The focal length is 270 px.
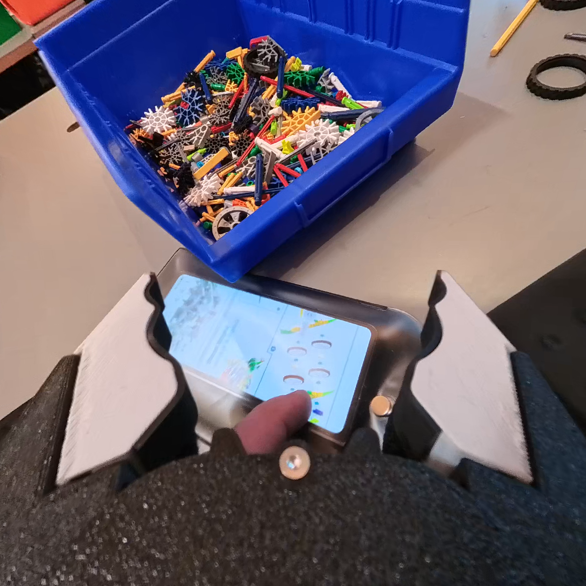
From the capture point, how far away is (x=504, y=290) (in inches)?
6.25

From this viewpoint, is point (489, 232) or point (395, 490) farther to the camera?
point (489, 232)

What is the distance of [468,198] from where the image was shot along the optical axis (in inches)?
7.40

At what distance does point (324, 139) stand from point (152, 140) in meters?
0.194

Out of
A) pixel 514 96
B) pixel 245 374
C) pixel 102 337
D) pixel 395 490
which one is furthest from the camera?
pixel 514 96

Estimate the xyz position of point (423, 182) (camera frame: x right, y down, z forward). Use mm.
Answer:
(101, -85, 203)

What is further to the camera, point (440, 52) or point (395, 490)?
point (440, 52)

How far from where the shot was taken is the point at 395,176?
0.697 ft

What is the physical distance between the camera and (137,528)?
44mm

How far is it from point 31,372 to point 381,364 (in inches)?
11.07

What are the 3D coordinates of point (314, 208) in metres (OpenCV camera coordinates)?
(0.014, -0.056, 0.177)

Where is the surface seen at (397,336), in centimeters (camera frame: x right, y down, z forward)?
(5.9, 2.5, 15.0)

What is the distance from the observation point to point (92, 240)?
0.279 m

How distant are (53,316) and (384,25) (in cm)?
36.0

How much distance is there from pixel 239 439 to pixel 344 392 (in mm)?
94

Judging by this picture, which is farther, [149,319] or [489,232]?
[489,232]

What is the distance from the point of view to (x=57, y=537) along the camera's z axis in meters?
0.047

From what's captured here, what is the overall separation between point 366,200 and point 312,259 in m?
0.065

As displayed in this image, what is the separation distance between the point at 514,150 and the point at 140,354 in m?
0.267

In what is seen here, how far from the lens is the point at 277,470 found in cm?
5.1

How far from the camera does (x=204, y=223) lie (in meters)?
0.217

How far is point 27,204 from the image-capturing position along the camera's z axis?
339 millimetres

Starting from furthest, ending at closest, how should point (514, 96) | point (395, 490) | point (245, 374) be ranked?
point (514, 96) > point (245, 374) > point (395, 490)
